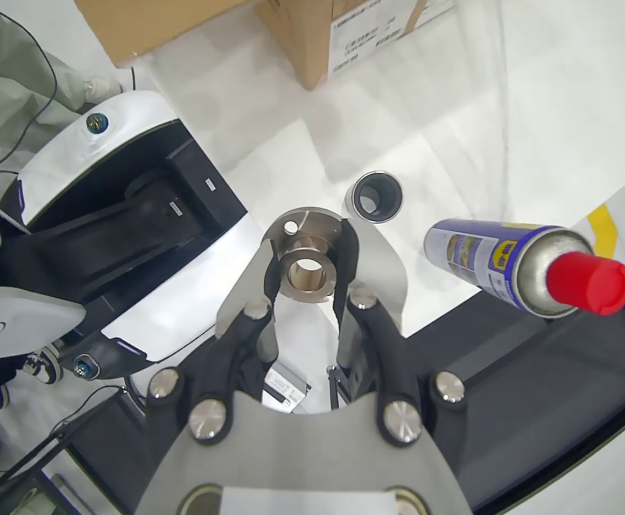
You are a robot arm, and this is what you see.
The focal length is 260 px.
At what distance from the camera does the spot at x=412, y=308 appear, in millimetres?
It's about 340 millimetres away.
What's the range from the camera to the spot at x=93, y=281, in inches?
Approximately 21.8 inches.
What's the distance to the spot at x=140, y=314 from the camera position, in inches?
23.7 inches, roughly.
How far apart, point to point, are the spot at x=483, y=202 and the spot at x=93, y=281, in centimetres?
Looks like 74.9 centimetres.
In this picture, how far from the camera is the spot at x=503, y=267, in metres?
Somewhere near 0.178 metres.
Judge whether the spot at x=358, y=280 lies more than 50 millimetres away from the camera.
Yes
